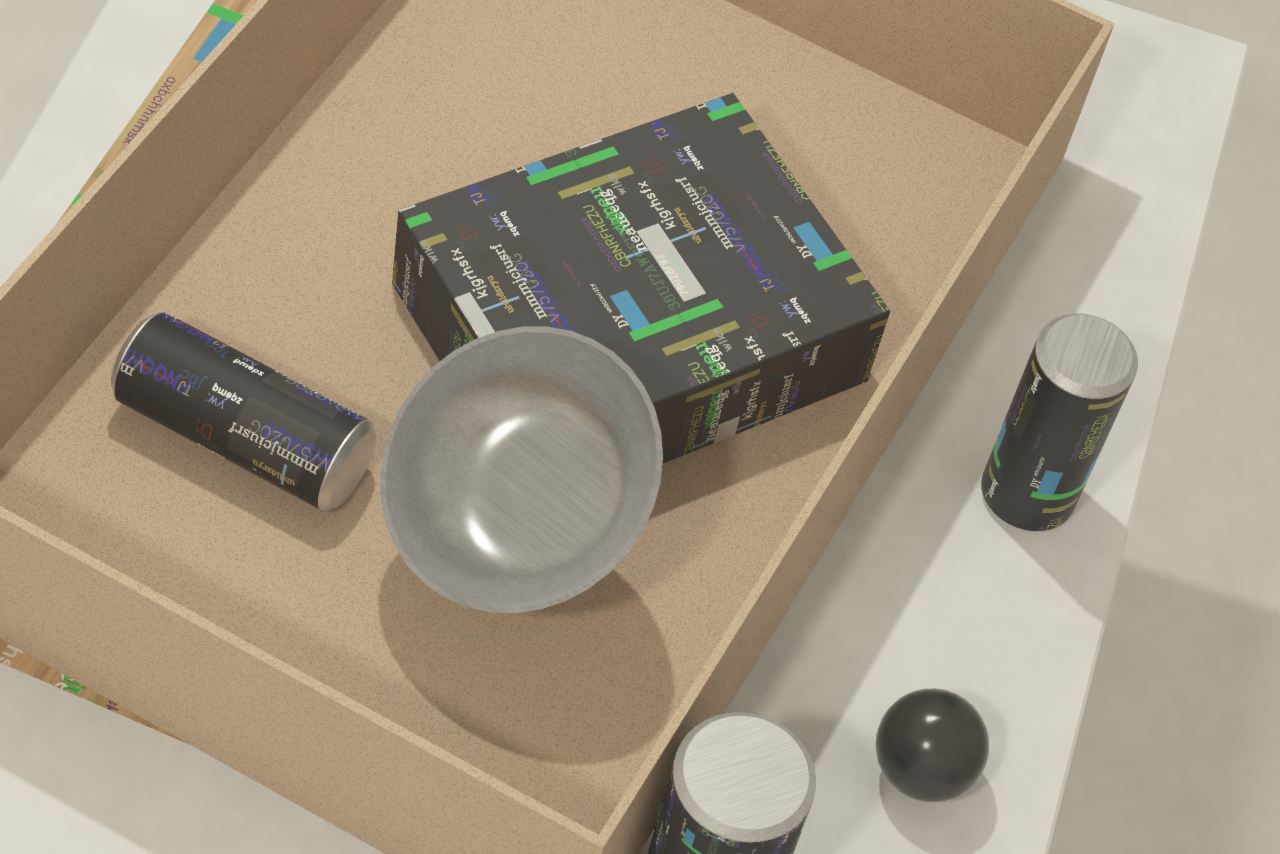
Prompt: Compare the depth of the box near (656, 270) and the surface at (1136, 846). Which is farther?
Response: The surface at (1136, 846).

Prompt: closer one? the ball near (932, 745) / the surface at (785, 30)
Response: The ball near (932, 745).

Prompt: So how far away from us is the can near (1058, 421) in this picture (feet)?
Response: 4.8ft.

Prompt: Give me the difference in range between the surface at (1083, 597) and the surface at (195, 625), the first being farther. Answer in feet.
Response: 0.7ft.

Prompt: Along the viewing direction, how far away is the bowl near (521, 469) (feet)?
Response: 4.7ft.

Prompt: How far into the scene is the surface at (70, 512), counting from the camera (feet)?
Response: 4.8ft.

